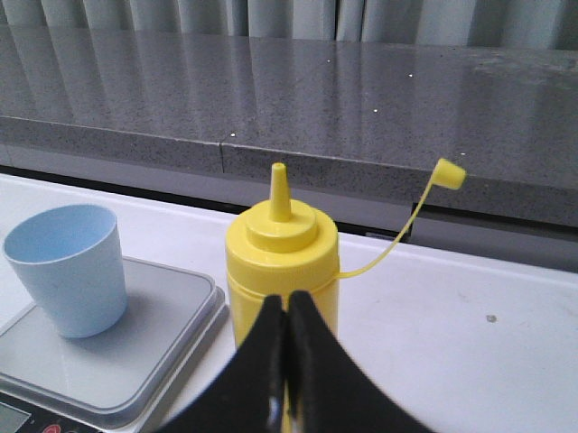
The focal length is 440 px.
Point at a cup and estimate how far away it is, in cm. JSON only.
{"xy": [51, 263], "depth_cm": 29.3}
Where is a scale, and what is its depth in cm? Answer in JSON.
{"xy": [113, 379], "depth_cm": 31.6}
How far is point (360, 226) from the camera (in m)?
0.531
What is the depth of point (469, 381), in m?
0.348
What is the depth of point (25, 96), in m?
0.698
